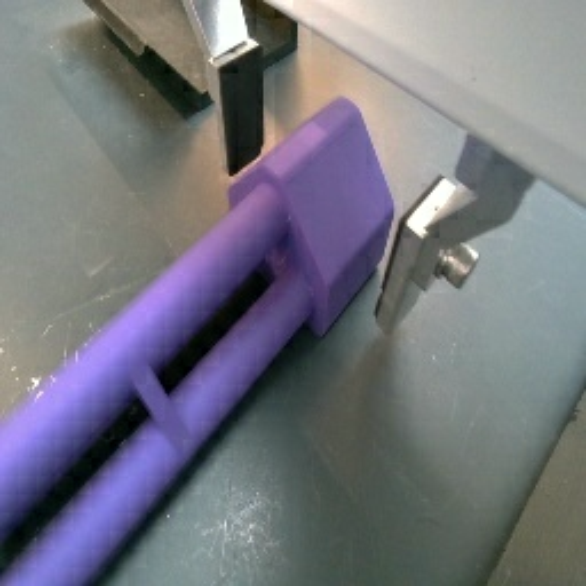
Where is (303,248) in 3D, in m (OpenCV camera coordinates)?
(0.006, -0.012, 0.119)

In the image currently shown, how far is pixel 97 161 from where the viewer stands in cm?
18.8

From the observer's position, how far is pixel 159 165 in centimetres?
18.7

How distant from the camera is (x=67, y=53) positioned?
0.235m

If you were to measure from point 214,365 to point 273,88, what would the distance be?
154mm

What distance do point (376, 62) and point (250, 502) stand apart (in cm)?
10.1

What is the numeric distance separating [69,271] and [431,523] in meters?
0.160

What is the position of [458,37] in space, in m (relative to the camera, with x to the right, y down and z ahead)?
(0.030, -0.033, 0.061)

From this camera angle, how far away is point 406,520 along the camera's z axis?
4.50 inches

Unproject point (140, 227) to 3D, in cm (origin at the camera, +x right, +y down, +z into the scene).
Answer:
(-6.8, -2.4, 16.8)

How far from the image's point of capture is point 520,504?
0.384 ft

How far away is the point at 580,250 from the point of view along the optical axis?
16.6 centimetres

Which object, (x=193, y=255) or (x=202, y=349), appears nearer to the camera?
(x=193, y=255)

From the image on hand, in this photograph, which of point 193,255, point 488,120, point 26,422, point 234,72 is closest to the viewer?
point 488,120

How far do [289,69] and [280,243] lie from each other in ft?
0.463

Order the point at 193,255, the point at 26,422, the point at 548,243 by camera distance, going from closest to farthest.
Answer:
1. the point at 26,422
2. the point at 193,255
3. the point at 548,243

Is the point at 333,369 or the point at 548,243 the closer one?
the point at 333,369

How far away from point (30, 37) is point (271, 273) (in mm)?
231

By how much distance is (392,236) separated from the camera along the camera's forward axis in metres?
0.168

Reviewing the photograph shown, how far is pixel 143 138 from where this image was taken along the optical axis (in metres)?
0.197

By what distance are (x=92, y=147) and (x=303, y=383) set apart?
152 mm

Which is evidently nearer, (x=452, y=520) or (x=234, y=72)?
(x=452, y=520)

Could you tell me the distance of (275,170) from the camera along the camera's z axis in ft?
0.367
